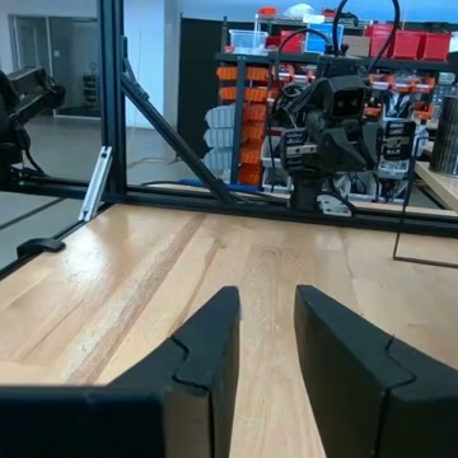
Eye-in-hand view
* **depth reading for the tin can at (457, 160):** 0.466 meters
* **the tin can at (457, 160) sideways distance from gripper:** 0.255 meters right
